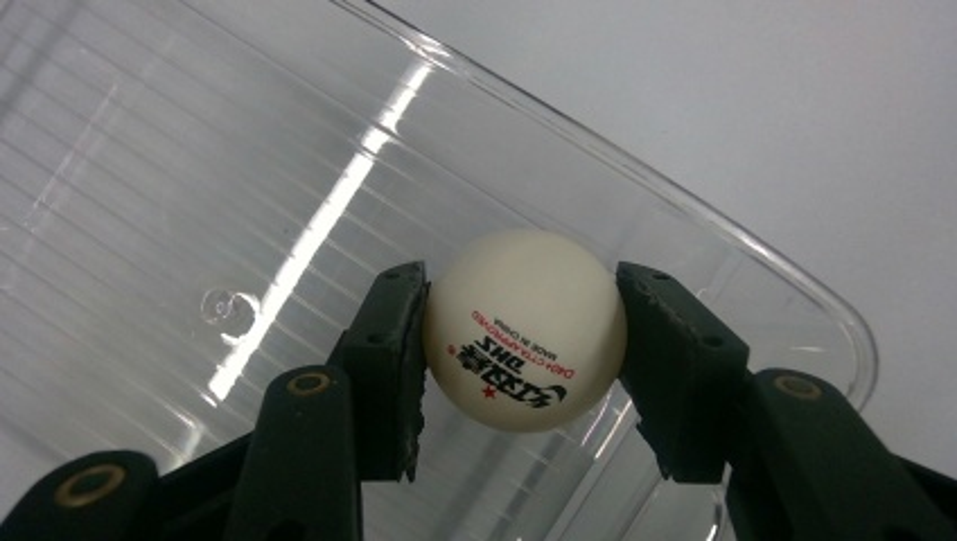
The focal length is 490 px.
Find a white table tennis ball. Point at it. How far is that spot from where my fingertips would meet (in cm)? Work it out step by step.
Where the fingertips would meet: pixel (520, 303), depth ≈ 11.4 cm
White table tennis ball: pixel (522, 368), depth ≈ 7.8 cm
Ahead = object depth − fingertip depth = 7.8 − 11.4 = -3.6 cm
Right of the fingertips ≈ -0.3 cm
Down from the fingertips ≈ 0.8 cm
Distance = √(ahead² + right² + down²) = √((-3.6)² + (-0.3)² + 0.8²) = 3.7 cm
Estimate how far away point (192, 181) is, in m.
0.165
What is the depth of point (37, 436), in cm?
16.4
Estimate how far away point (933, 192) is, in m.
0.159
